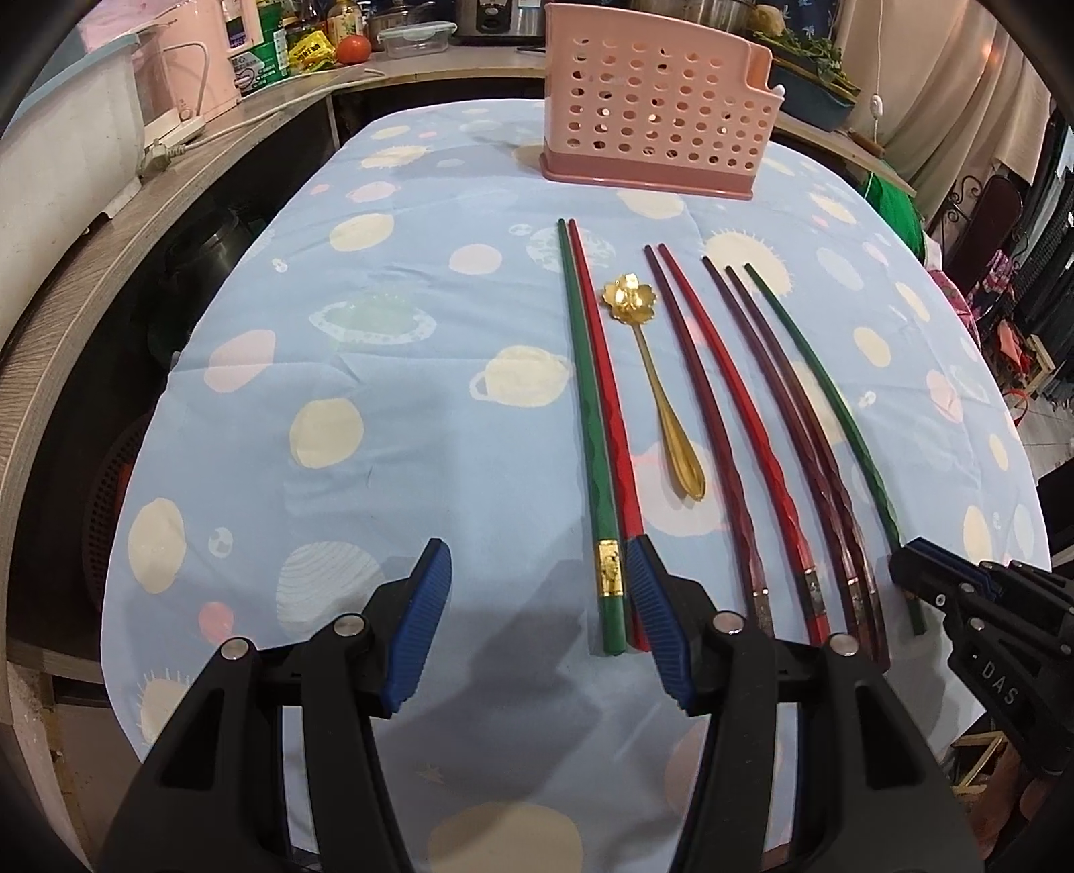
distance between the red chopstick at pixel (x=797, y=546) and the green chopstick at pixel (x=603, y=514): 8 cm.
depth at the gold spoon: 19 cm.
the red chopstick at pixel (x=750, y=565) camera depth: 14 cm.
